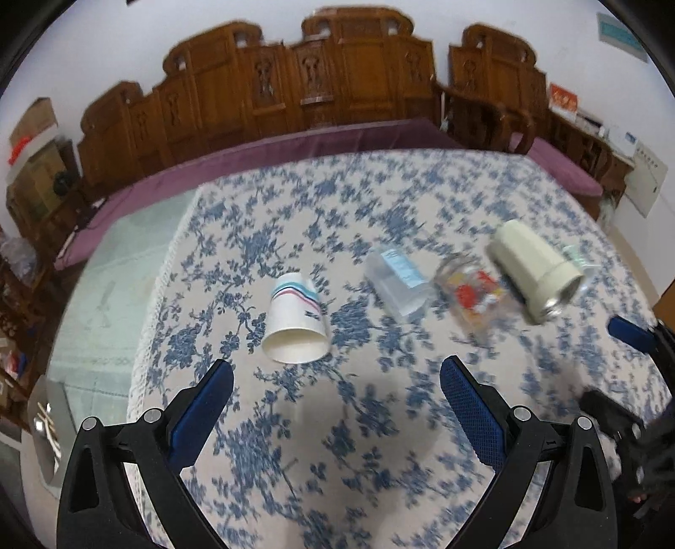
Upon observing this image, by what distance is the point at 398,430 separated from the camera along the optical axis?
22.8 centimetres

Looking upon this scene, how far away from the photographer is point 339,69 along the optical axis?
0.89 m

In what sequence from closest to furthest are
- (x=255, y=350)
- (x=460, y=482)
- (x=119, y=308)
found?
1. (x=460, y=482)
2. (x=255, y=350)
3. (x=119, y=308)

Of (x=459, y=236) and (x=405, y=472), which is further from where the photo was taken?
(x=459, y=236)

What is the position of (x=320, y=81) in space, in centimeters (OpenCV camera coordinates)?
(-7.7, -94.4, 91.6)

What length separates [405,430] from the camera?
0.23m

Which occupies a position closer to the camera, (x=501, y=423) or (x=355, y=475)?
(x=501, y=423)

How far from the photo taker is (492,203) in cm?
43.7

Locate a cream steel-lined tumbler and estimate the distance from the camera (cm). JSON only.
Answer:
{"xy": [536, 268], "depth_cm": 25.0}

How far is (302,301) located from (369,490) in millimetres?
208

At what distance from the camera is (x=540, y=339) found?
0.859 feet

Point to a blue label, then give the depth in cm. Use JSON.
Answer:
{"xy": [403, 268], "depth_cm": 28.4}

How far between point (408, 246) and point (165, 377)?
1.303ft

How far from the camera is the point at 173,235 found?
0.47 metres

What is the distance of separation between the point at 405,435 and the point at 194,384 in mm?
254

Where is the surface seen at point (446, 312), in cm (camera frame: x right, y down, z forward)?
(13.7, 3.2, 30.6)

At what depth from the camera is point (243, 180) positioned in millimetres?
560

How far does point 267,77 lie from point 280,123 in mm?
259

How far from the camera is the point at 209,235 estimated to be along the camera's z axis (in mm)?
446
